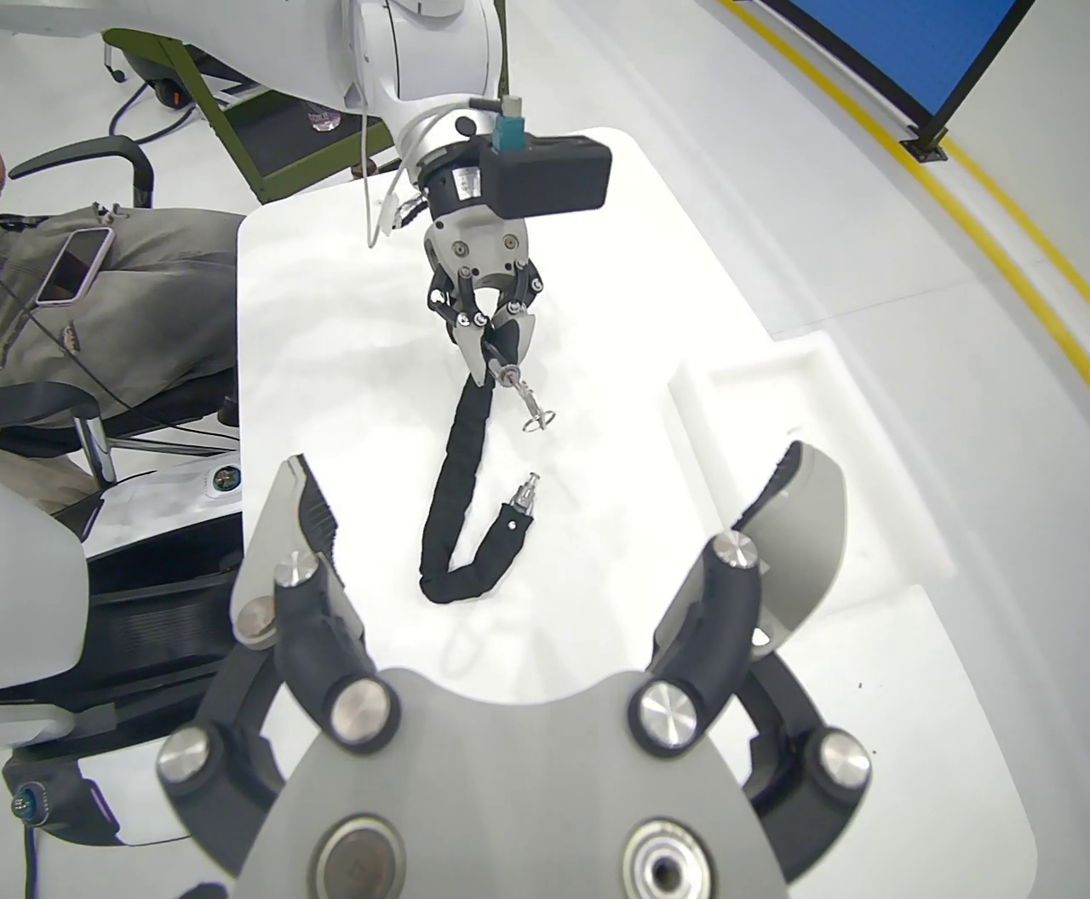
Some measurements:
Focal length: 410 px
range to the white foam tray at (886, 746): 12 inches
